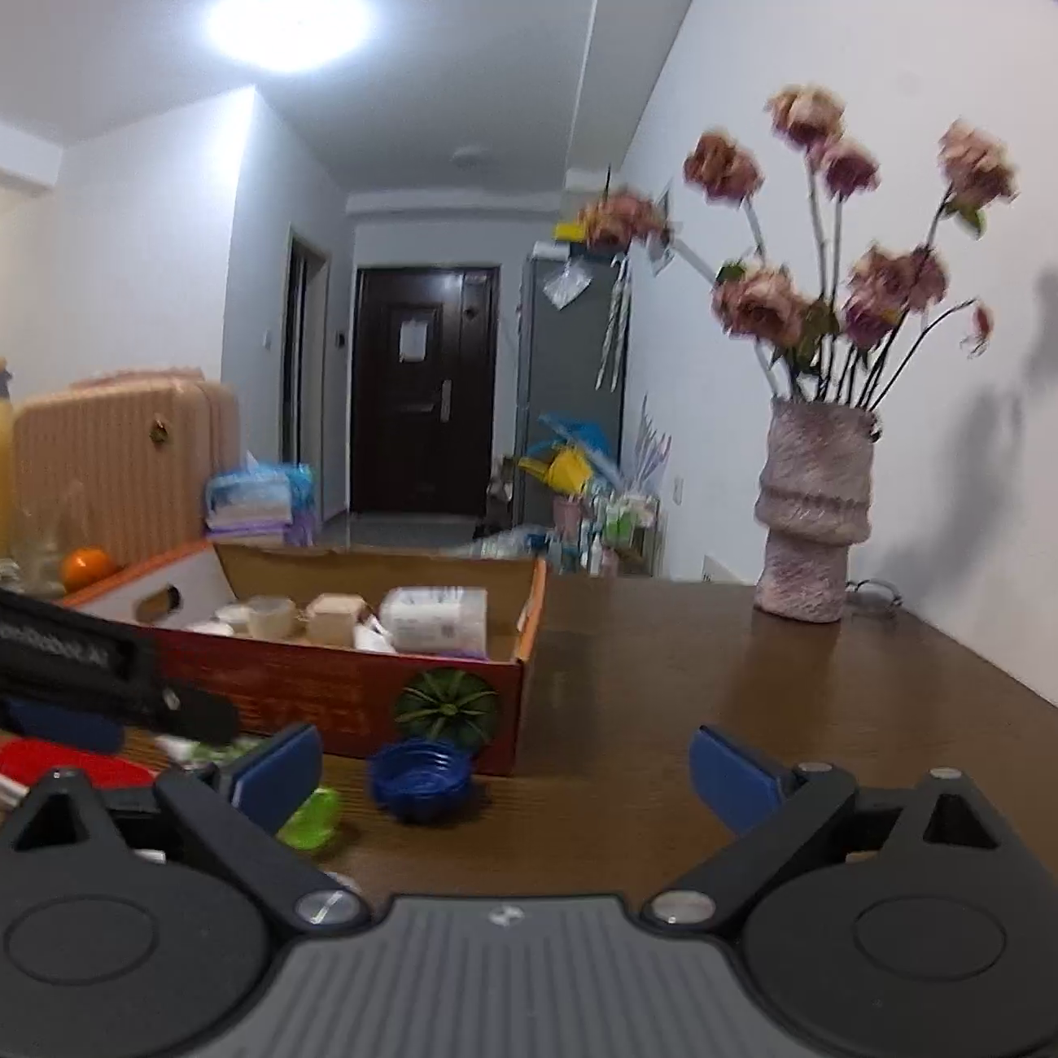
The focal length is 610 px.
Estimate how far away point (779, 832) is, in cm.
7.1
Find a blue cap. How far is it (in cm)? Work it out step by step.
Location: (421, 782)
Opposite edges: (369, 785), (473, 778)
Size in pixels = √((473 − 369)² + (785 − 778)²) = 104 px
Real size ≈ 5.3 cm
Distance = focal length × real size / size in pixels = 610 × 5.3 / 104 = 31.1 cm
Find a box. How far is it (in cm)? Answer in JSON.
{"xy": [377, 692], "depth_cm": 31.9}
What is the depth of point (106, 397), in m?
0.556
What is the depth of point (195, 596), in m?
0.501
